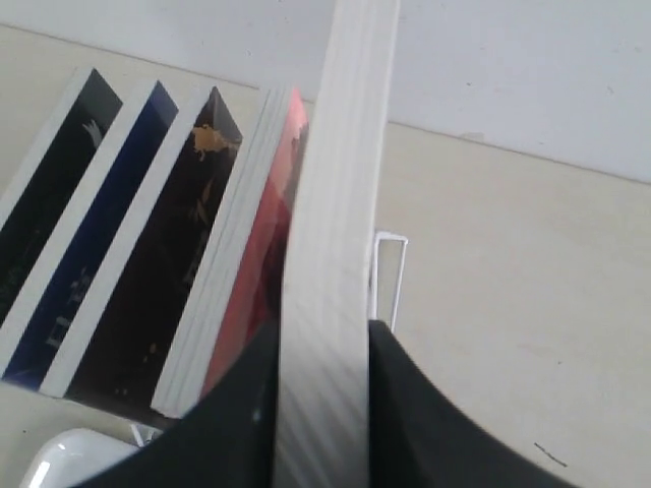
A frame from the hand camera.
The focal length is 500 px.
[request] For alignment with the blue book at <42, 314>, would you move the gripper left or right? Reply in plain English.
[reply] The side of the gripper that the blue book at <42, 314> is on is the left.
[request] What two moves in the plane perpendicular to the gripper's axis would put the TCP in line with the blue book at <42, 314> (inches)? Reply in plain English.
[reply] To line the gripper up with the blue book at <42, 314> in its own frame, it should move 4.0 in left and 1.0 in down.
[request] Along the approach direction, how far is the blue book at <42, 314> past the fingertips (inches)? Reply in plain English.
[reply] Along the tool axis, the blue book at <42, 314> sits beyond the tool tip by 2.4 in.
